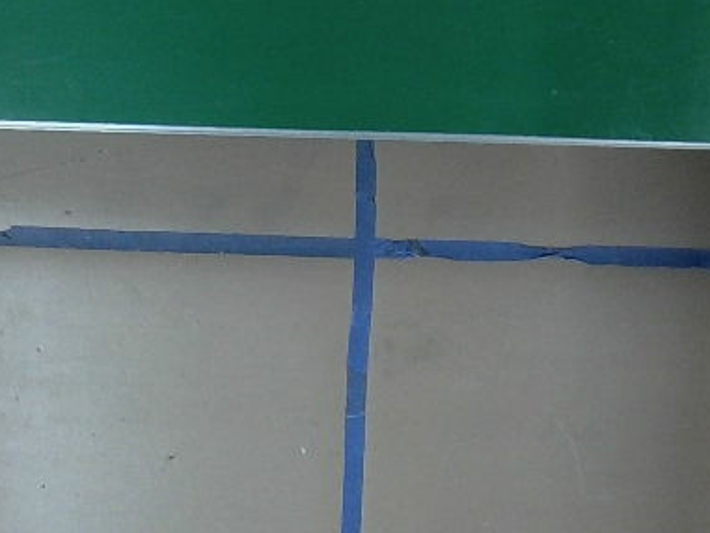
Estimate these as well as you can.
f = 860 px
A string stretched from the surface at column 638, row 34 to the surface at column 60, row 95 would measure 235 millimetres.
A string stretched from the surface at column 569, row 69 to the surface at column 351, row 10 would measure 92 millimetres.
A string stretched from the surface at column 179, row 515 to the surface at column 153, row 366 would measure 79 millimetres.
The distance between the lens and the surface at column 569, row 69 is 362 millimetres.
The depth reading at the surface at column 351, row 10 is 356 millimetres.
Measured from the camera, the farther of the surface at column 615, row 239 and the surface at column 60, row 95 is the surface at column 615, row 239.
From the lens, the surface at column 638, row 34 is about 364 millimetres away.
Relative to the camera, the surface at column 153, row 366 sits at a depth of 428 millimetres.
